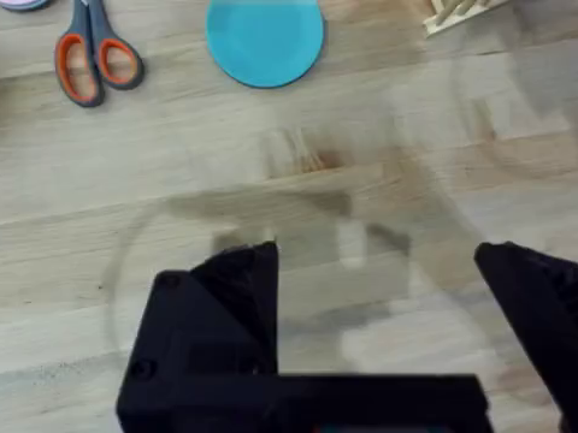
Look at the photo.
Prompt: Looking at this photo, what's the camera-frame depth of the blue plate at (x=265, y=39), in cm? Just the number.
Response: 43.2

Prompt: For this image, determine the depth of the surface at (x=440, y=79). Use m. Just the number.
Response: 0.451

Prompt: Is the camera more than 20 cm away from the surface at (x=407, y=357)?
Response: Yes.

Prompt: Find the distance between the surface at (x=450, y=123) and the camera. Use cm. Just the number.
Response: 45.0

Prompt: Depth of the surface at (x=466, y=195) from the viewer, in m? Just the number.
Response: 0.450

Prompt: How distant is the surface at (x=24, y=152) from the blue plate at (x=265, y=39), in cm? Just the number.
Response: 25.6

